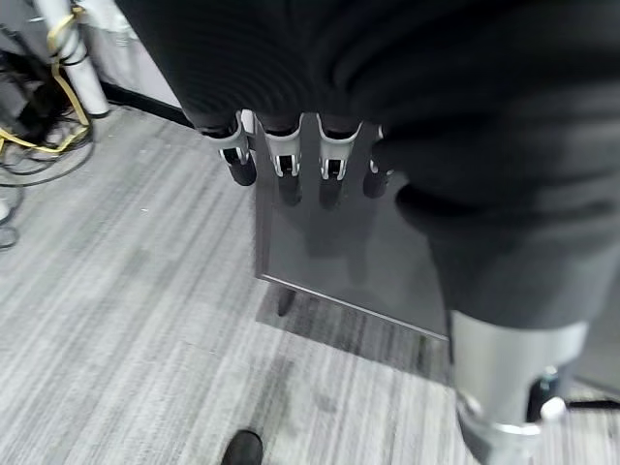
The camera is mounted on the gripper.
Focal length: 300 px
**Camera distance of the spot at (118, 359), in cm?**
About 58.3 cm from the camera.

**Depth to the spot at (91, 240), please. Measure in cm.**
The camera is 68.0 cm from the spot at (91, 240).

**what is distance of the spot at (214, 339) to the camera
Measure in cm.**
It's roughly 62.1 cm from the lens.

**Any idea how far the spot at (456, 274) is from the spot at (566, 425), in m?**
approx 0.891 m

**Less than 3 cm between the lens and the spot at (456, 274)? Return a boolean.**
false

